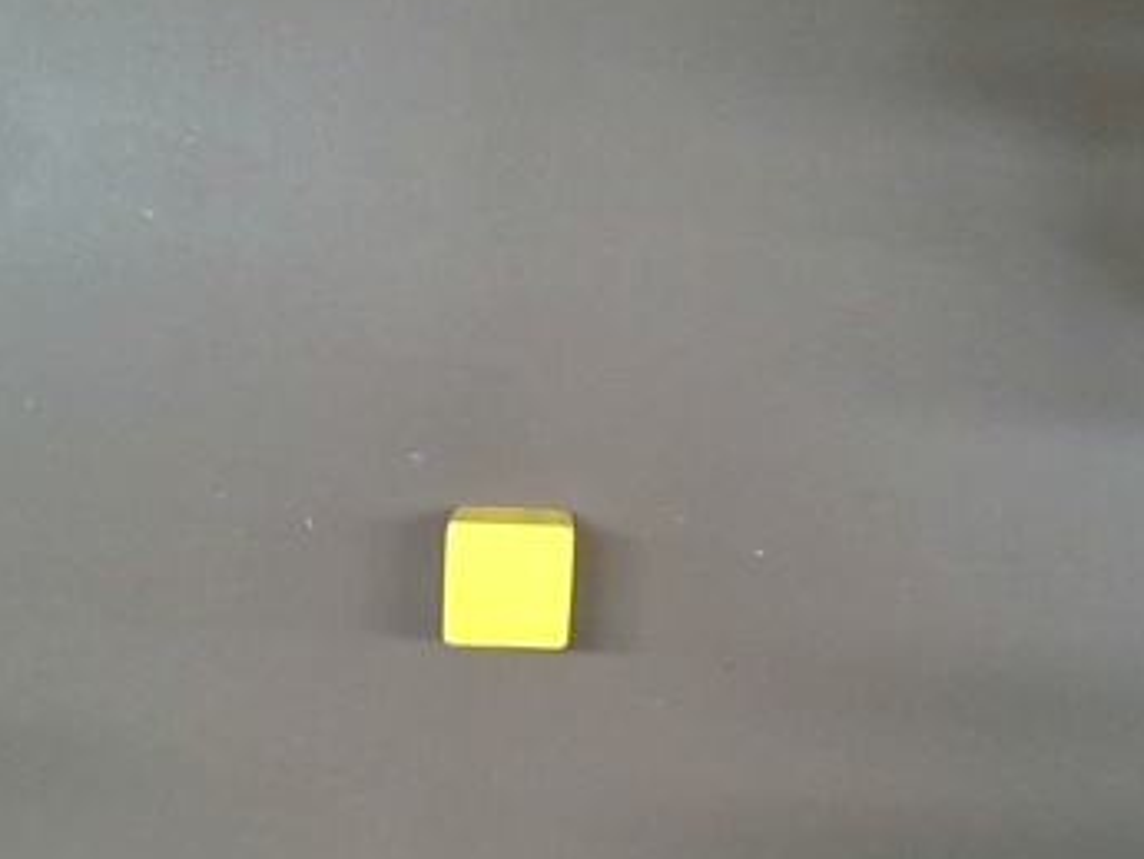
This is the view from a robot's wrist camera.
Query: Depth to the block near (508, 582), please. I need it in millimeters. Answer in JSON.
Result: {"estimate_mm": 497}
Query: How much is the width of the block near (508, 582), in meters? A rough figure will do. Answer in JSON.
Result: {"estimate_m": 0.05}
